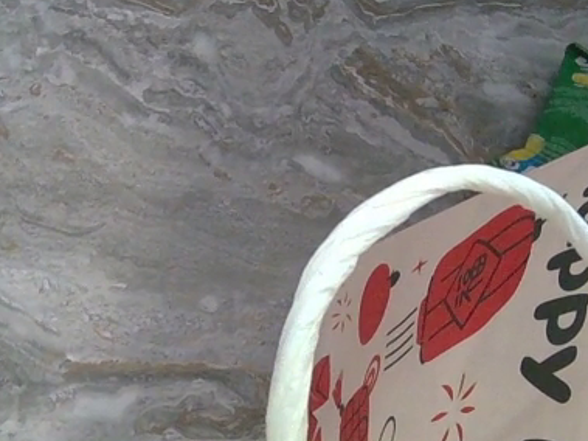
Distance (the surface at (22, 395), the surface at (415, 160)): 11.2 in.
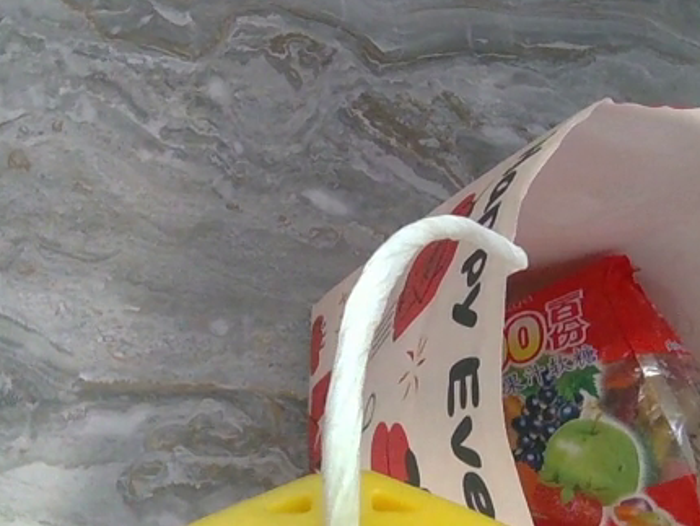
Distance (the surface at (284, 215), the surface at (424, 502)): 14.3 in.
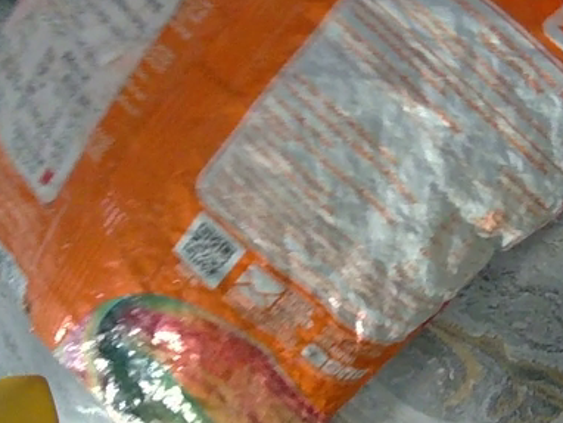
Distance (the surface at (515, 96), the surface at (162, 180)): 2.7 in.
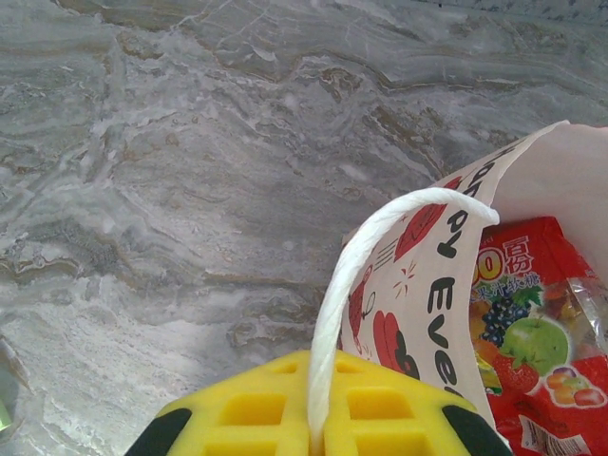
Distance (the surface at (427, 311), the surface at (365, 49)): 17.0 in.
